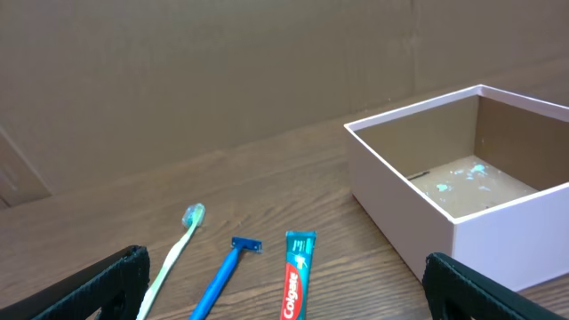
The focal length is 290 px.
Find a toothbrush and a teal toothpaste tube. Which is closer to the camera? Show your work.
Toothbrush: pixel (192, 218), depth ≈ 41.0 cm
Teal toothpaste tube: pixel (300, 239), depth ≈ 33.2 cm
Depths: 33.2 < 41.0
Closer: teal toothpaste tube
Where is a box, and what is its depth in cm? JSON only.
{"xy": [459, 156], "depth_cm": 40.3}
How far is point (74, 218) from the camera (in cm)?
50.8
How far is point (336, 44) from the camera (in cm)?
55.7
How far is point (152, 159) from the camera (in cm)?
59.9
